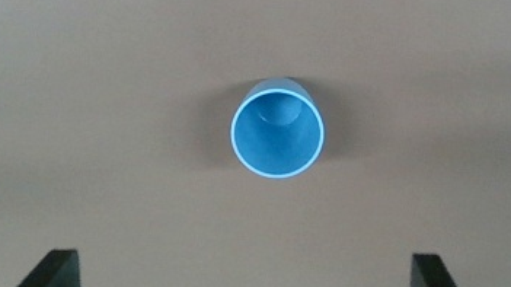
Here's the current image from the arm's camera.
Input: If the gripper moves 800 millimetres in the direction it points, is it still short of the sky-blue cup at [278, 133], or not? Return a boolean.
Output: false
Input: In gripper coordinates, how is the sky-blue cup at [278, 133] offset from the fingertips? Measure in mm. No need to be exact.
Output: right: 6, down: 58 and forward: 400
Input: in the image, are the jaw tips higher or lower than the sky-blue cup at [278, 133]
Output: lower
